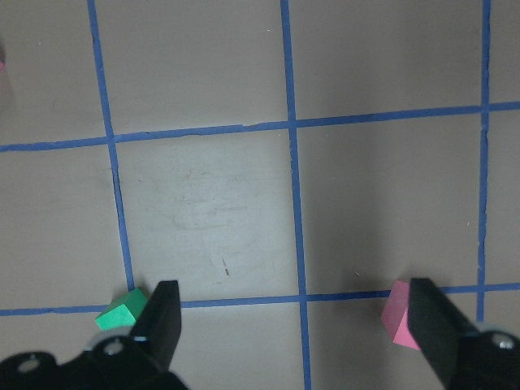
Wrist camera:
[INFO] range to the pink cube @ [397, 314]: 48.3 cm.
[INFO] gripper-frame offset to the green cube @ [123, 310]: 20.8 cm to the left, 18.4 cm down, 30.6 cm forward.
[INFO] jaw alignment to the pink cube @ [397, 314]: 14.9 cm to the right, 17.9 cm down.
